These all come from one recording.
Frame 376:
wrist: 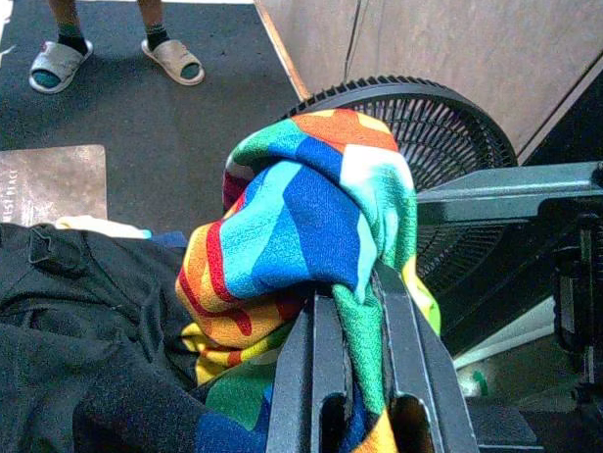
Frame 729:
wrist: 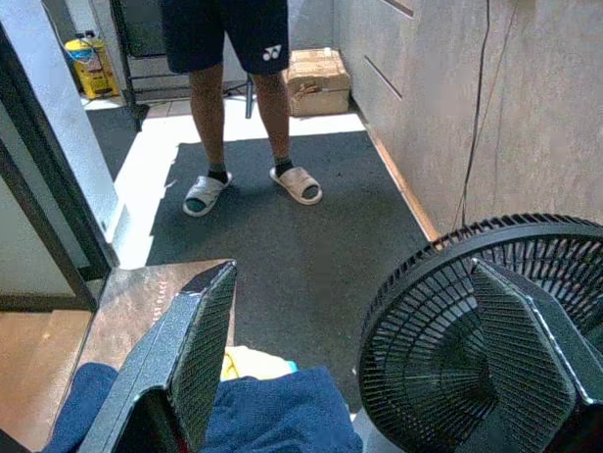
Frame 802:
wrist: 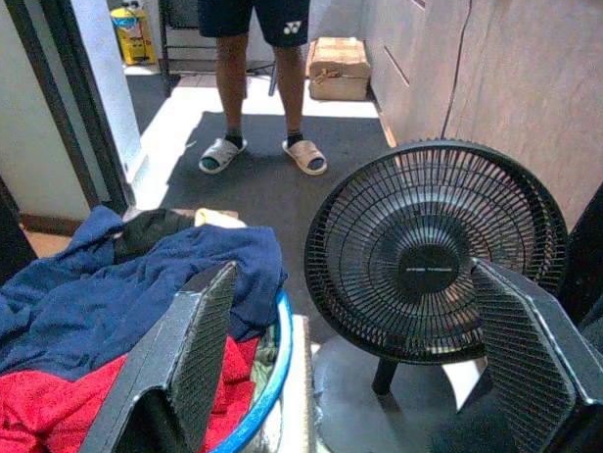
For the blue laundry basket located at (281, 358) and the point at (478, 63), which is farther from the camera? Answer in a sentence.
I'd go with the point at (478, 63).
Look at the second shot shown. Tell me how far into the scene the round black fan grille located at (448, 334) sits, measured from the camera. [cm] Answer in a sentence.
The depth is 39.3 cm.
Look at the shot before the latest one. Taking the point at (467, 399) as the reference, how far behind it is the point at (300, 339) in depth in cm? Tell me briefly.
Just about 54.5 cm.
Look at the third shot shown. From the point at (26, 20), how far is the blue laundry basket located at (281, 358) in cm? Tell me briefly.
roughly 92.6 cm
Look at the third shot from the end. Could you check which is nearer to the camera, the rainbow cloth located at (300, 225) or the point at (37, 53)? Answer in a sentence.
The rainbow cloth located at (300, 225) is nearer the lens.
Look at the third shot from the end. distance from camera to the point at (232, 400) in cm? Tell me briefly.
Estimated at 11.4 cm.
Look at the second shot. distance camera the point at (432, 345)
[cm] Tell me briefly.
40.2 cm, roughly.
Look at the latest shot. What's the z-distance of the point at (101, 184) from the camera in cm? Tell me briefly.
Approximately 119.2 cm.
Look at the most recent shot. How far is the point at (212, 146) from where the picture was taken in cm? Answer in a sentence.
Its depth is about 149.4 cm.
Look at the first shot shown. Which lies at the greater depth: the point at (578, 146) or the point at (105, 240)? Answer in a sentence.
The point at (578, 146) sits farther back.
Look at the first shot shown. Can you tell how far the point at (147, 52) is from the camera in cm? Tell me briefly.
About 121.0 cm.
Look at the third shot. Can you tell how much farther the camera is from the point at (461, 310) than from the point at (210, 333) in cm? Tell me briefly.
44.9 cm more distance.
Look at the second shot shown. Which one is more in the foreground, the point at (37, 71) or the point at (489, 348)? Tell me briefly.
the point at (489, 348)
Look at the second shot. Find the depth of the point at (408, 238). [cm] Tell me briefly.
About 122.5 cm.
